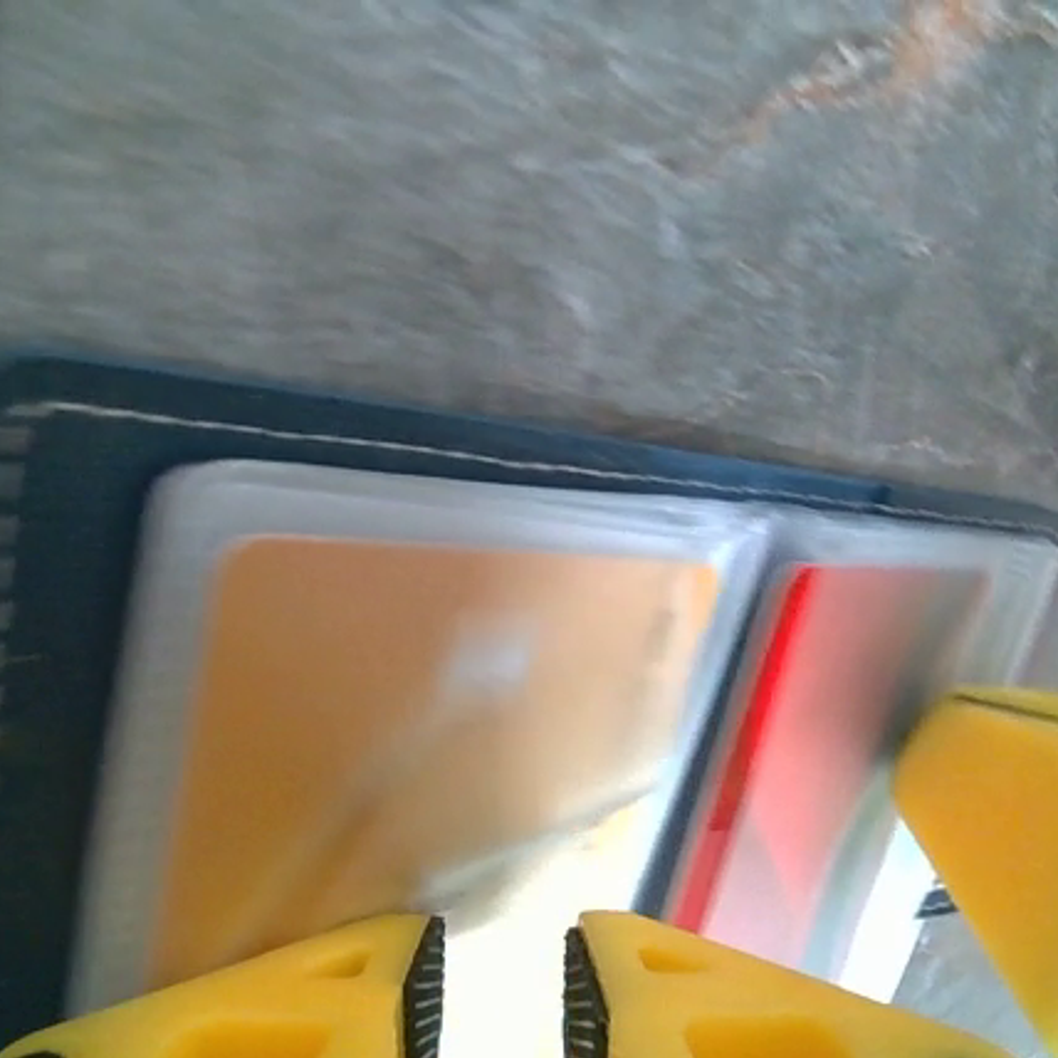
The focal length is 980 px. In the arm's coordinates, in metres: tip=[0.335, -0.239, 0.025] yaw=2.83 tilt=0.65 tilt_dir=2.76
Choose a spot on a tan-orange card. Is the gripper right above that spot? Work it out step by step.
Tan-orange card: pixel (426, 718)
Where the gripper would land: (449, 902)
Error right in the picture ≈ -0.001 m
Error up in the picture ≈ 0.023 m
Picture right, in the arm's axes = (cos(yaw), sin(yaw)) = (cos(2.83), sin(2.83)) = (-0.952, 0.307)
Picture up, in the arm's axes = (-sin(yaw), cos(yaw)) = (-0.307, -0.952)
Move = error right × picture right + error up × picture up = -0.001 × (-0.952, 0.307) + 0.023 × (-0.307, -0.952) = (-0.006, -0.022) m
Target = tip + move = (0.335, -0.239) + (-0.006, -0.022) = (0.329, -0.261) m
Length of the move = √((-0.006)² + (-0.022)²) = 0.023 m
Lined up (within 0.02 m)? 0.023 ≥ 0.02, so no
